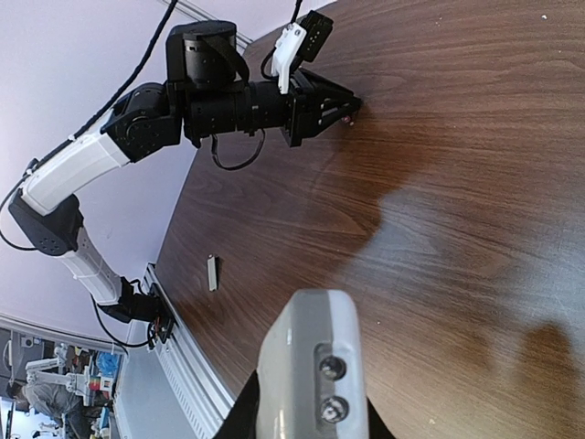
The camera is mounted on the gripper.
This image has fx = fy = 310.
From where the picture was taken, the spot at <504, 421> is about 155 mm away.
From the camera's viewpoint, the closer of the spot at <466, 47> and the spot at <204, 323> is the spot at <466, 47>.
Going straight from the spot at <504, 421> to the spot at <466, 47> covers 356 mm.
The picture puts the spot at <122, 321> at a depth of 593 mm.
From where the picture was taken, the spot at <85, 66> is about 610 mm away.
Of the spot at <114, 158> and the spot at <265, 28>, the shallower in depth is the spot at <114, 158>.
